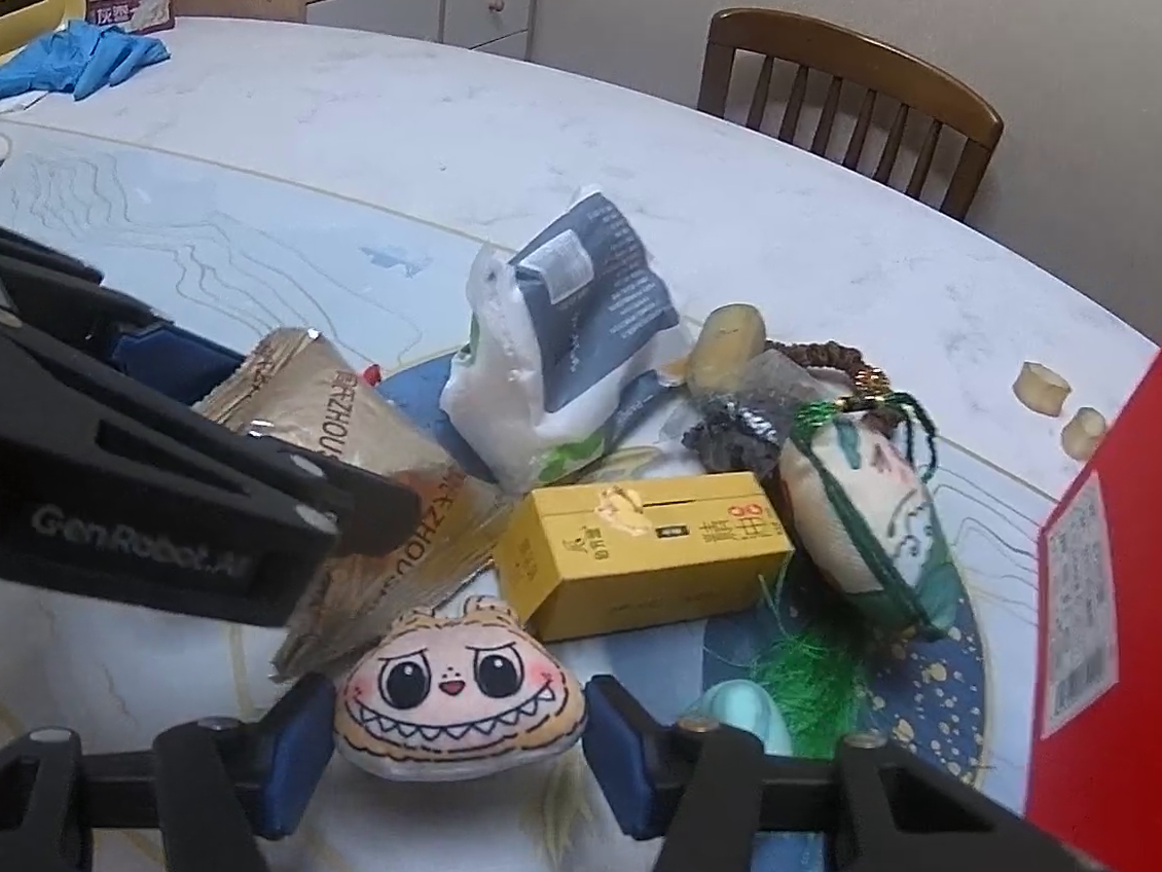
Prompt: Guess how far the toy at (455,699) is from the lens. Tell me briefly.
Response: I'd say 12.4 centimeters.

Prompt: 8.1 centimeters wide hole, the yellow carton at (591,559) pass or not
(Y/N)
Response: Y

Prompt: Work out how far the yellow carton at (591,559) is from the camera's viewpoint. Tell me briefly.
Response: It's about 17.6 centimeters away.

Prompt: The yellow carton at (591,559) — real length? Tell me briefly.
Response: Approximately 7.5 centimeters.

